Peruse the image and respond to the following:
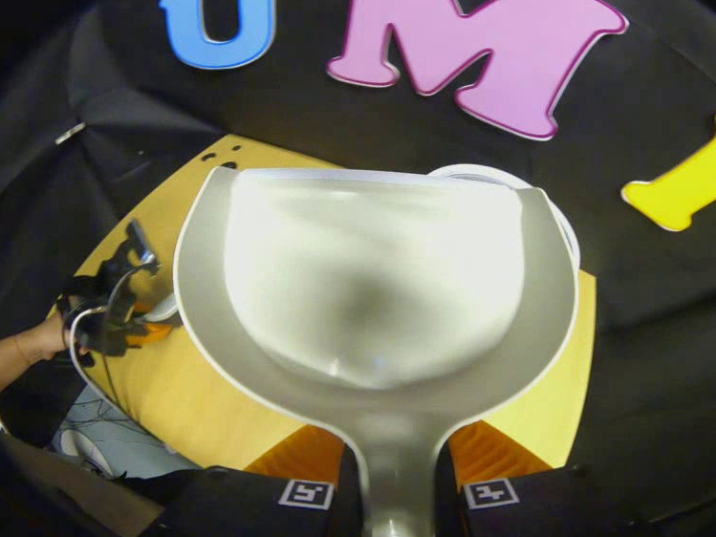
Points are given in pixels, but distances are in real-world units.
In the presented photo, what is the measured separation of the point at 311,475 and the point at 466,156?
0.536m

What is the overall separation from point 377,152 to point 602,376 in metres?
0.743

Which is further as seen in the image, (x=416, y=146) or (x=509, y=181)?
(x=416, y=146)

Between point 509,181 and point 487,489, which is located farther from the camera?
point 509,181

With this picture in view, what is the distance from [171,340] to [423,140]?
0.621m

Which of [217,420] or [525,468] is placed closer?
[525,468]

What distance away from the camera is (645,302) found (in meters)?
0.495

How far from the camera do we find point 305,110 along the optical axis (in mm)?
544

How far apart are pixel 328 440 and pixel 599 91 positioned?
0.484 meters

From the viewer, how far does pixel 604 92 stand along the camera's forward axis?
0.758 ft

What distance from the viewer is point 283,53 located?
1.339 ft

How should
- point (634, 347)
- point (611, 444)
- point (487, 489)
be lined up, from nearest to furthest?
1. point (487, 489)
2. point (611, 444)
3. point (634, 347)

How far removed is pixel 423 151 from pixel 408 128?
0.197 feet

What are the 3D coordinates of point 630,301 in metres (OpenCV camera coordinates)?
(0.669, 0.093, 0.531)

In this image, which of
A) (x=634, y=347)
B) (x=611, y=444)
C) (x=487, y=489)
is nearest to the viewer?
(x=487, y=489)

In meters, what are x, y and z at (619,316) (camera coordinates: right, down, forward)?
(0.664, 0.141, 0.561)

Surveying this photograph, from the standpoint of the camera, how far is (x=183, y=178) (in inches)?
28.68

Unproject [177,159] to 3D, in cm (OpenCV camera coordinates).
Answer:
(-60.0, -39.8, 81.1)

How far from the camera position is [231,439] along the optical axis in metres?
0.400

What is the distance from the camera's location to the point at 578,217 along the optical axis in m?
0.450

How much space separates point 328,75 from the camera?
43.9 centimetres

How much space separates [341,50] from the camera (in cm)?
37.2
